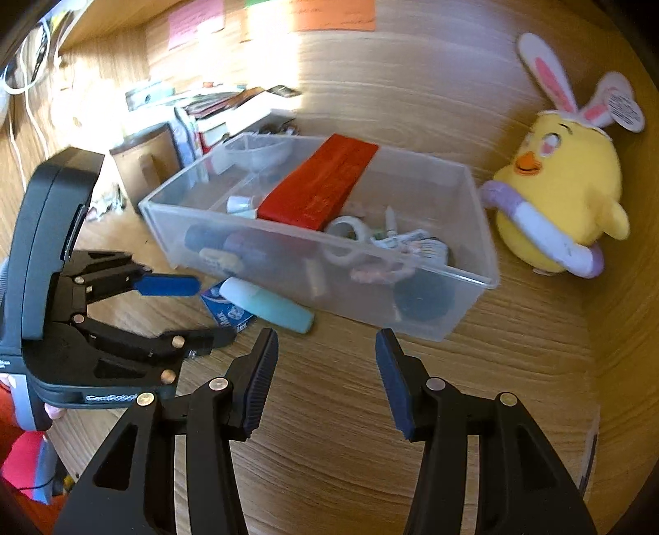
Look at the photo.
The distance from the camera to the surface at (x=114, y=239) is 0.264m.
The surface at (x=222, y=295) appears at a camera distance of 0.181m.
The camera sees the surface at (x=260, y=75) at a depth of 0.295m.
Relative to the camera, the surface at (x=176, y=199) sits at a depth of 0.200m.
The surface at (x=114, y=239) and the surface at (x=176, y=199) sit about 0.171m from each other.
